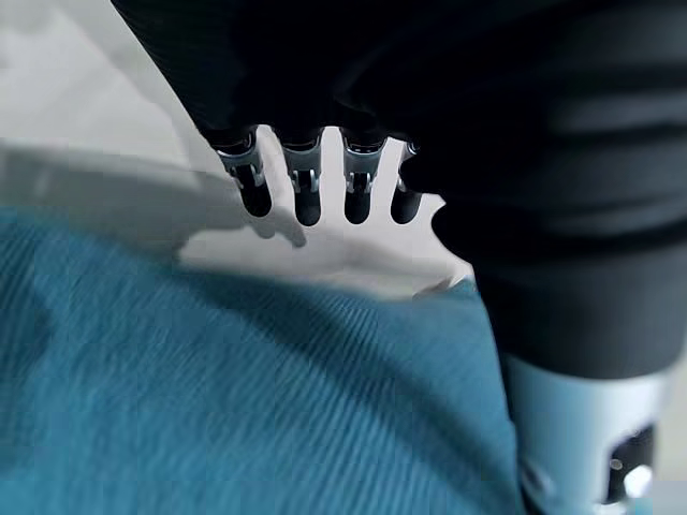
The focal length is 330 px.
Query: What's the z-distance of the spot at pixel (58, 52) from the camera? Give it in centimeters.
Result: Its depth is about 13.8 cm.
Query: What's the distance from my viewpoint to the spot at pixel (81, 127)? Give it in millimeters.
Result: I'd estimate 145 mm.
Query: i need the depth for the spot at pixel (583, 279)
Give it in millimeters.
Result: Estimated at 51 mm.
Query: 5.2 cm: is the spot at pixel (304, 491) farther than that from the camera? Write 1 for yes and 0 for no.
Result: 1
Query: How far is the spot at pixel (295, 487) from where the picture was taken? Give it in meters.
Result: Its depth is about 0.092 m.
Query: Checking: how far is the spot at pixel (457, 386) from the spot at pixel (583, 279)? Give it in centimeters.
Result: They're about 8.2 cm apart.
